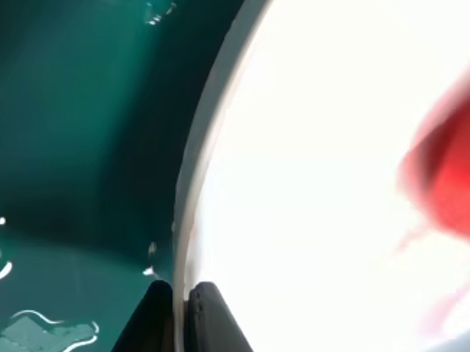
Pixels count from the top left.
1. Suppose a half-photo thumbnail must include the part of the plate at (338, 95). Which half, right or left, should it show?
right
2. Suppose you stand behind the camera facing the same way. Which shoulder, left or right, is the plate at (338, 95) farther from?
left
